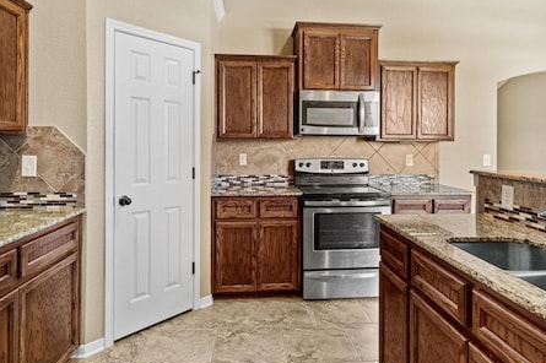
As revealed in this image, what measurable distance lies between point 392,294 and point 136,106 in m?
1.99

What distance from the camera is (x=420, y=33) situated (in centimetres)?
403

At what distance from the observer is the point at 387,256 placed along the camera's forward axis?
1.98 meters

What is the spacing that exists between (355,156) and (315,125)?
702 millimetres

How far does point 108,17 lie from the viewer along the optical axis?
2385 mm

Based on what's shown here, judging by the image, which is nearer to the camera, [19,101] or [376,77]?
[19,101]

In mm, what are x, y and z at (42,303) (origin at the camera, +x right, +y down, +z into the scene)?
(-1190, 622, 2002)

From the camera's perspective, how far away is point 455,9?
4.04m

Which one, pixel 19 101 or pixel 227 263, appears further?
pixel 227 263

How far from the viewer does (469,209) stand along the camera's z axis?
11.6 feet

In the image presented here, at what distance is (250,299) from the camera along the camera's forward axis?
3.35 meters

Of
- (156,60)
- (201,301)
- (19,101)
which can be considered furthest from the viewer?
(201,301)

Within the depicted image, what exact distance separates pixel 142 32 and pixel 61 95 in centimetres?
68

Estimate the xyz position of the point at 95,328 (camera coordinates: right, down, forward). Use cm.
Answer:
(-114, 93, 249)

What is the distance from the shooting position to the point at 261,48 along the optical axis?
3.86m

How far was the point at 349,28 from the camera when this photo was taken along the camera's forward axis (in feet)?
11.3

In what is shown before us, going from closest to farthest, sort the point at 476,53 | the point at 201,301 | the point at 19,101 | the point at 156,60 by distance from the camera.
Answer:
the point at 19,101
the point at 156,60
the point at 201,301
the point at 476,53

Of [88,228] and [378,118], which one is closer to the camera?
[88,228]

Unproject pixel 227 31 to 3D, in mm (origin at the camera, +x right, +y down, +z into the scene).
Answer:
(-475, -1576, 3817)

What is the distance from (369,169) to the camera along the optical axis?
4.03 m

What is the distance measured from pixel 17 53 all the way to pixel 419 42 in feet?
12.2

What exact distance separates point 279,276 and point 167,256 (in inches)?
39.7

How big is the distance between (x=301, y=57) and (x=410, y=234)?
2.28m
